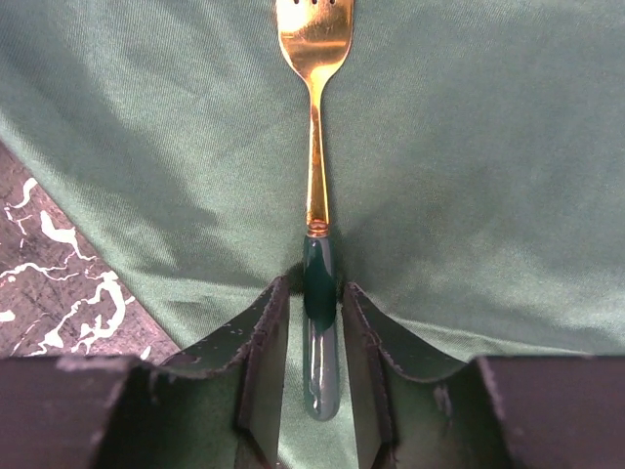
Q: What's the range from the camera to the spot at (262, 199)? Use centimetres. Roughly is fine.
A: 14
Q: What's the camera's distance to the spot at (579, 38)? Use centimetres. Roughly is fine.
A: 12
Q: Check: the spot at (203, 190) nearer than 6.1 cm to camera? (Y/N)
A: N
